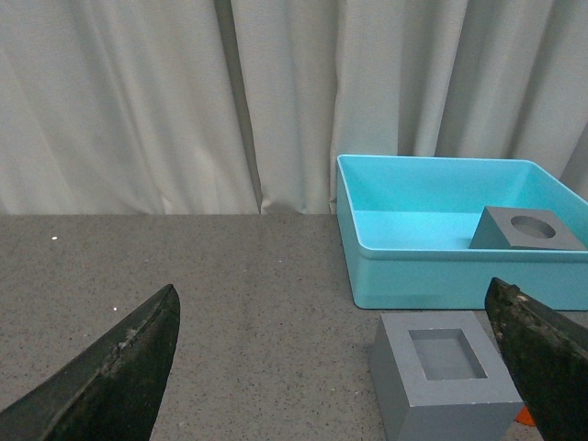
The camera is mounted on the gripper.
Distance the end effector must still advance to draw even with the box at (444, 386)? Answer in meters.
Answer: About 0.104 m
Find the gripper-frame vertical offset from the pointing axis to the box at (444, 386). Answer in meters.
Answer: Down by 0.182 m
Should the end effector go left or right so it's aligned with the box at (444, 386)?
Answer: Right
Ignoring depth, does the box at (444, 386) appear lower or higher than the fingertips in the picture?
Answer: Lower
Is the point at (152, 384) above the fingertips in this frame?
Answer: No
